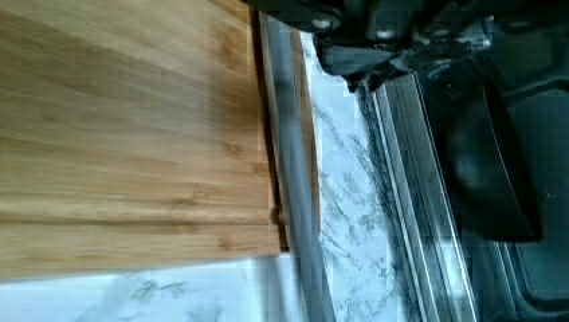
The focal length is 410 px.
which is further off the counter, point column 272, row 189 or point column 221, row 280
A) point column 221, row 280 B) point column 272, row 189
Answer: B
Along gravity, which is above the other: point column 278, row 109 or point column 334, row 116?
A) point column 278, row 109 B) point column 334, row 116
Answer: A
